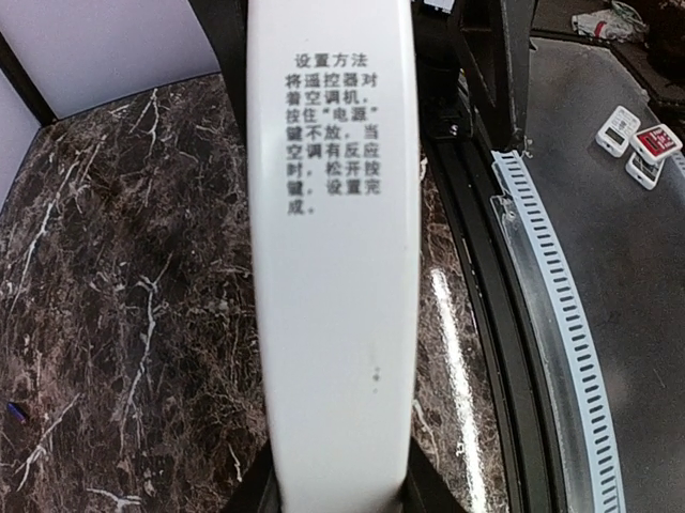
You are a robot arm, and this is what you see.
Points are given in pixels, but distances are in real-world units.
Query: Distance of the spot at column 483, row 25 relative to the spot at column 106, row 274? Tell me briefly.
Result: I get 442 millimetres.
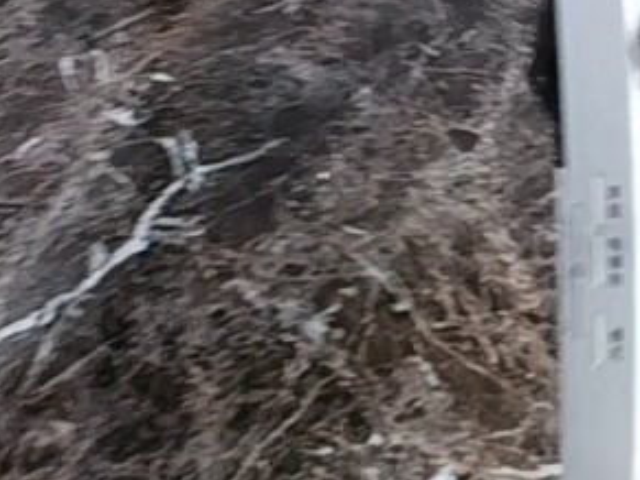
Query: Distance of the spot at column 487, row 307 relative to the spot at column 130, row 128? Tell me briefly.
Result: I get 183 millimetres.
